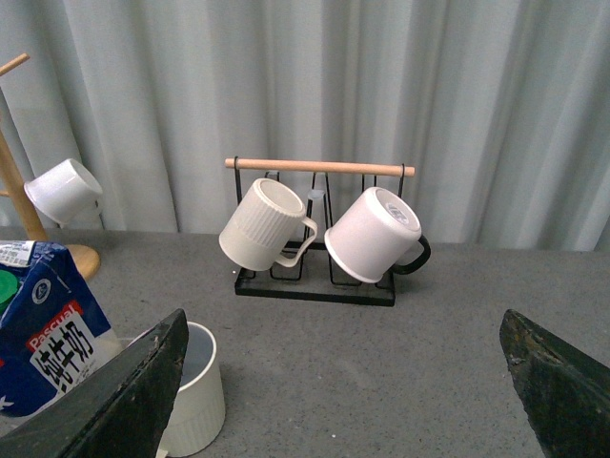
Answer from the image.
(1) So how far away from us is the spot at pixel column 557, row 339 in this picture? A rough figure will do.
Solution: 85 mm
(2) So how far away from us is the spot at pixel column 204, row 274 in this picture? A rough figure will do.
Solution: 584 mm
(3) So how far away from us is the spot at pixel column 529, row 408 in this picture? A rough figure will do.
Solution: 88 mm
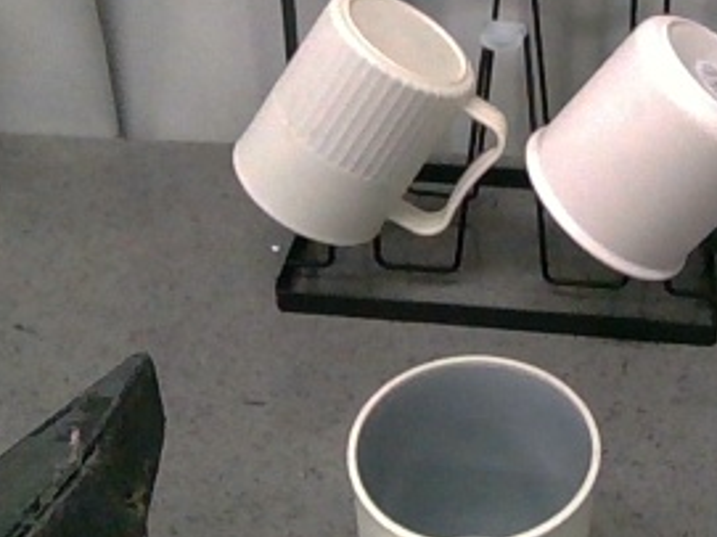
(4) So how far away from us is the spot at pixel column 713, row 67 in this picture? A rough figure will do.
Solution: 440 mm
(5) So how far away from us is the spot at pixel column 361, row 257 in this picture? A rough figure will do.
Solution: 585 mm
(6) So how far away from us is the spot at pixel column 445, row 437 in this picture? A rough figure will do.
Solution: 400 mm
